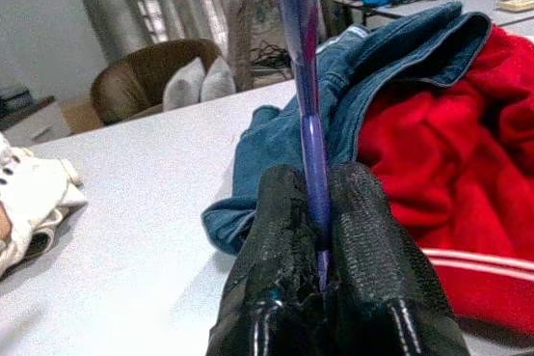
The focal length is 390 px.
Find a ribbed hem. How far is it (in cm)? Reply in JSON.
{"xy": [521, 295], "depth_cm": 19.2}
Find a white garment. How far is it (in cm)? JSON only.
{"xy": [36, 189], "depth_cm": 44.8}
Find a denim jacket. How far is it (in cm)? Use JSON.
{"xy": [428, 46], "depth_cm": 31.1}
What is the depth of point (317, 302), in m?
0.063
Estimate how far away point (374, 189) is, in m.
0.082
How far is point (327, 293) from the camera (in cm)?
6.7
